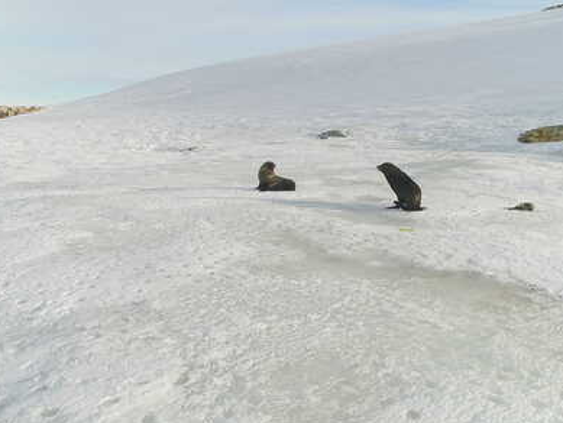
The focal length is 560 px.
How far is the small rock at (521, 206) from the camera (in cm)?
713.7
